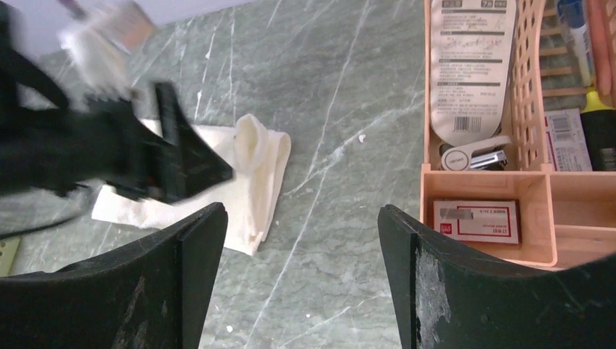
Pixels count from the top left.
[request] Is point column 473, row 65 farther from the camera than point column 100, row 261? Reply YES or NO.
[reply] YES
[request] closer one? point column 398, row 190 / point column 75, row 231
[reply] point column 398, row 190
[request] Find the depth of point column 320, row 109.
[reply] 40.2 centimeters
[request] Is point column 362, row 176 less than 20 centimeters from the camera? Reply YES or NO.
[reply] NO
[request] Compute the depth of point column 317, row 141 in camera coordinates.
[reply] 39.0 centimeters
